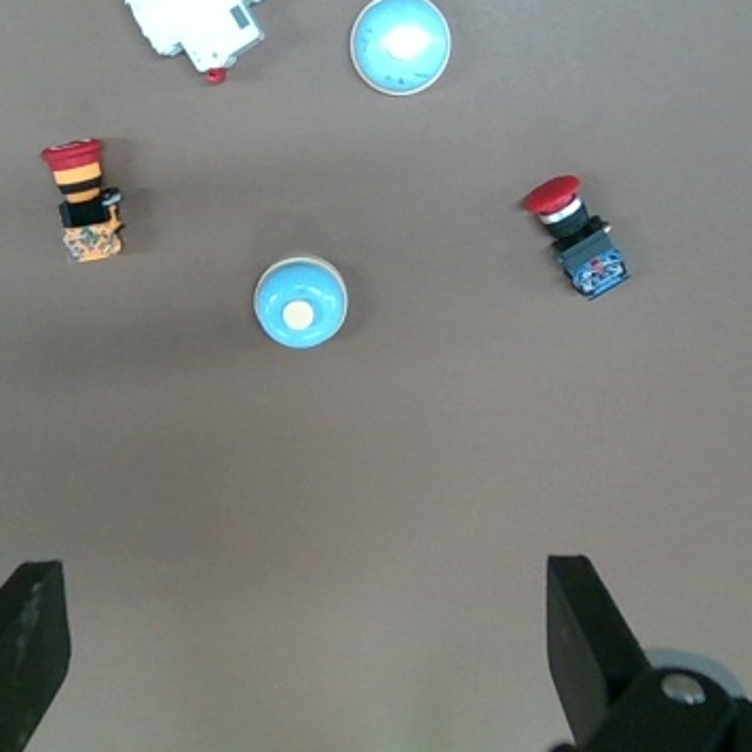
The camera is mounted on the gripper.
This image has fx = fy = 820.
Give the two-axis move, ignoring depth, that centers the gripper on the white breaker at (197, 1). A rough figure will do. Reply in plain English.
Adjust 8 cm to the left and 19 cm up.
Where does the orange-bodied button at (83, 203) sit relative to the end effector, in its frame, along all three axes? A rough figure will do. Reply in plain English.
Head 17 cm to the left, 6 cm up and 38 cm forward.
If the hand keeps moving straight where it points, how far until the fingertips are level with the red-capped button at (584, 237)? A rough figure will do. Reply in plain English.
The red-capped button at (584, 237) is 38 cm ahead.
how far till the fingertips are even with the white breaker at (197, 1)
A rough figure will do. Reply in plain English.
Close to 36 cm.
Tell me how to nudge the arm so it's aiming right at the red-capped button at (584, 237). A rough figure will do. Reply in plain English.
16 cm to the right and 4 cm up in the tool frame.
